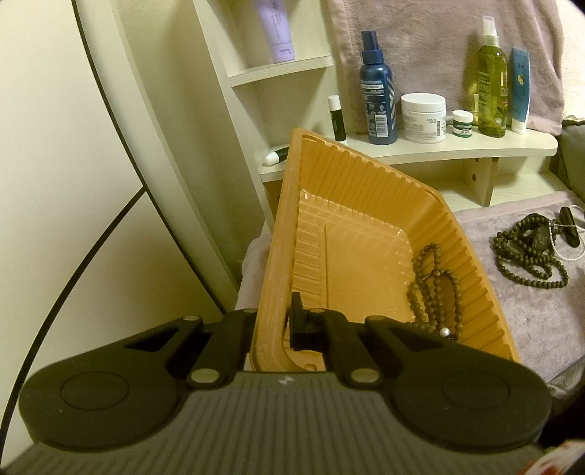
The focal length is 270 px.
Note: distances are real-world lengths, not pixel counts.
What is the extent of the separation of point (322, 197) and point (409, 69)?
22.4 cm

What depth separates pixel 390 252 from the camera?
28.8 cm

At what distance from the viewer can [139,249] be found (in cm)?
39.1

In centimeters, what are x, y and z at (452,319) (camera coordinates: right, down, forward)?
(15.7, 8.3, 21.6)

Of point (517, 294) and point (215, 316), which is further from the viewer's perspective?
point (215, 316)

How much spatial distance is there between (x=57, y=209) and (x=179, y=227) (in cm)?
24.5

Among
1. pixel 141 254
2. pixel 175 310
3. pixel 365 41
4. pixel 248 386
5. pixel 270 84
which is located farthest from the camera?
pixel 175 310

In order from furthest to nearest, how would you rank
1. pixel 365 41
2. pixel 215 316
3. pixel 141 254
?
pixel 215 316 → pixel 141 254 → pixel 365 41

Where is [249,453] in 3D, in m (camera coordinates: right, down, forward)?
(-0.007, 0.040, 0.037)

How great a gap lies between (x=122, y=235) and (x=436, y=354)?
16.34 inches

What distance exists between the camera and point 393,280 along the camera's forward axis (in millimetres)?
258

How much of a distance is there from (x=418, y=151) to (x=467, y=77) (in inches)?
6.37

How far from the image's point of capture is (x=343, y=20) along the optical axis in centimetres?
26.7

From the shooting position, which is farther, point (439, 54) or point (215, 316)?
point (215, 316)

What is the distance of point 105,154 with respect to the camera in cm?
32.8

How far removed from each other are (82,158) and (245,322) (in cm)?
35.2

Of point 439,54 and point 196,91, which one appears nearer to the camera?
point 439,54

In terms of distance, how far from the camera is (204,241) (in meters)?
0.50

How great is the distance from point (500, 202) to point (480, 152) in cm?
10.6

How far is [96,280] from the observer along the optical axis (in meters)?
0.30

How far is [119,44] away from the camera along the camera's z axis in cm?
26.9

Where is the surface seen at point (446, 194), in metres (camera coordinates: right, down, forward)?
(0.253, -0.061, 0.378)

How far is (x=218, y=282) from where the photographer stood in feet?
1.89
